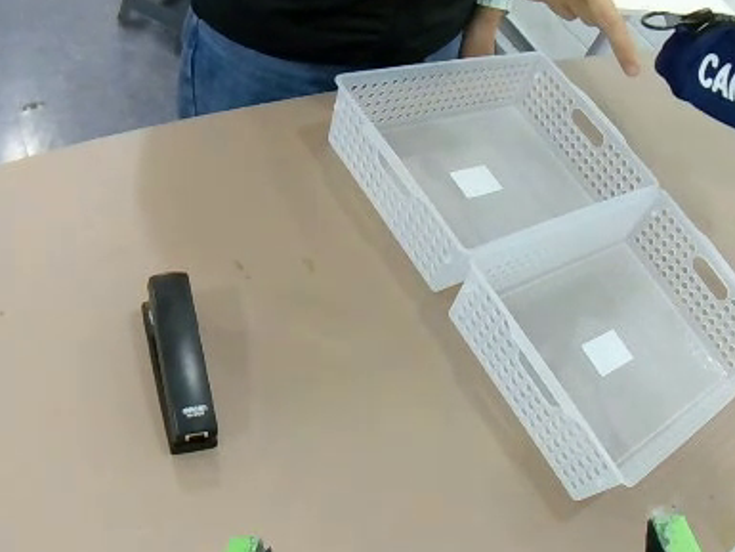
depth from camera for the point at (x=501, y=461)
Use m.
0.515 m.
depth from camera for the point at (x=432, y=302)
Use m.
0.583 m.
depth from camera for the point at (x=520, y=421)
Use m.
0.540 m.
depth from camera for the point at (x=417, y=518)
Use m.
0.467 m.
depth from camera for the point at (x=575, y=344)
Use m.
0.610 m.
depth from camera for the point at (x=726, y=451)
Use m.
0.600 m.
